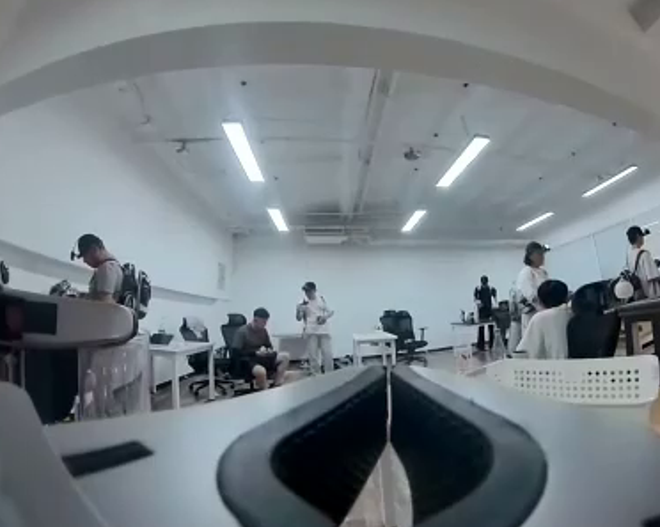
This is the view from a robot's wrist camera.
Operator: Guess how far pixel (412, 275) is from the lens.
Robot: About 603.0cm.
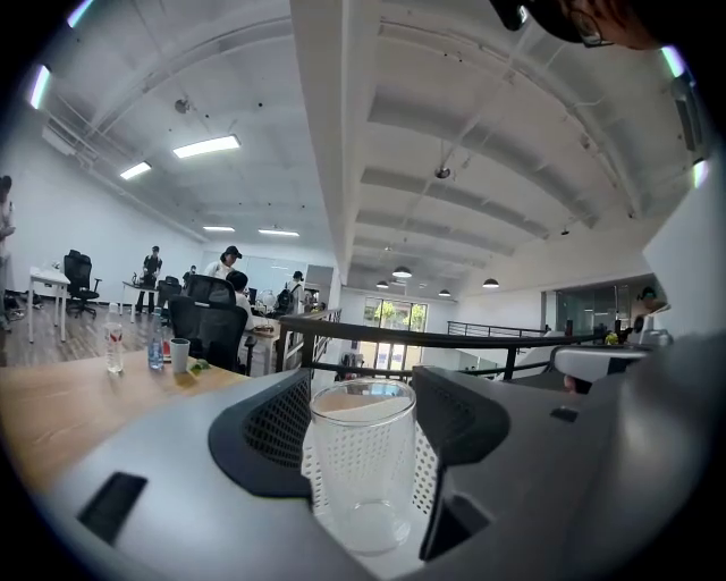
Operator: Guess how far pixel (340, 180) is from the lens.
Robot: About 133.9cm.
